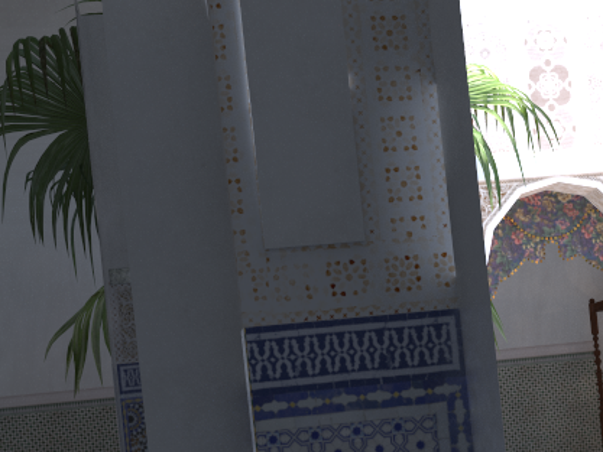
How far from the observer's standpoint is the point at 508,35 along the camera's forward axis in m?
7.85

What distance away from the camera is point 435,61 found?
6.01ft

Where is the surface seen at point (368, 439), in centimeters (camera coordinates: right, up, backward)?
(9, -30, -175)

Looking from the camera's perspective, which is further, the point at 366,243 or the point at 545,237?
the point at 545,237

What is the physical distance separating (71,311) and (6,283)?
21.2 inches

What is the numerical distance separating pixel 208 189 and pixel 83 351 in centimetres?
421

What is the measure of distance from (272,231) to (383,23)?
0.34 m

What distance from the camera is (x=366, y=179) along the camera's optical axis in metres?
1.81

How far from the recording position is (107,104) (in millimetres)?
4120

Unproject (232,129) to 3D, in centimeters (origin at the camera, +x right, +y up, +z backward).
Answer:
(-9, 13, -180)

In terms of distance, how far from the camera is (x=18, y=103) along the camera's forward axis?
5.94 metres

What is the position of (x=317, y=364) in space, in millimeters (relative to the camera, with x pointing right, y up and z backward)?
(22, -193, -1759)

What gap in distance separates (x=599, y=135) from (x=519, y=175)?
0.57 m

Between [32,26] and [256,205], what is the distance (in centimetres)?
899

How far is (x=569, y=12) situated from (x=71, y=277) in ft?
14.5

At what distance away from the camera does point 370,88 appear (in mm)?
1831

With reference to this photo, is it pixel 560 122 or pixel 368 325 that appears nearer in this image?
pixel 368 325

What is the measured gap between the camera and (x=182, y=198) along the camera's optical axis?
1.85m

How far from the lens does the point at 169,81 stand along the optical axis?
1.88 meters

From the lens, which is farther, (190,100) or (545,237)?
(545,237)

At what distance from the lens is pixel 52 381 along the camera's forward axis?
9.97m
